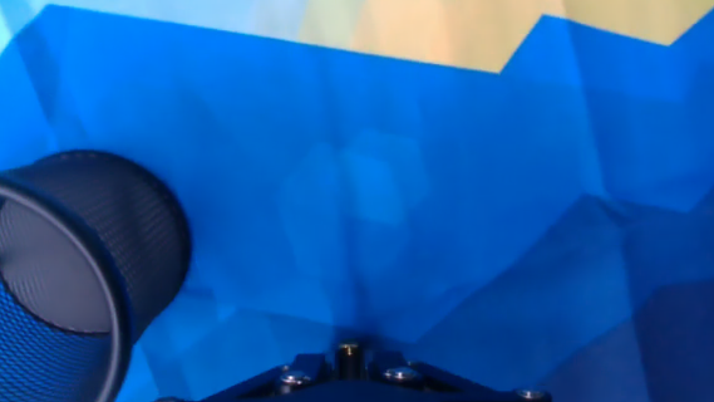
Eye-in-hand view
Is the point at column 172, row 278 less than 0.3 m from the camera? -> Yes.
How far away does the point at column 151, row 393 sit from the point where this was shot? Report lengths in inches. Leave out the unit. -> 10.1
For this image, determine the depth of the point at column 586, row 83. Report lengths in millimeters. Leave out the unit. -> 248
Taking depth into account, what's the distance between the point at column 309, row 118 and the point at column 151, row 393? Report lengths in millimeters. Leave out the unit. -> 143
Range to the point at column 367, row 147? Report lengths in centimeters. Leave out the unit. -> 24.6
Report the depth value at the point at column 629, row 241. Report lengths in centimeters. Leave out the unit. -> 26.1
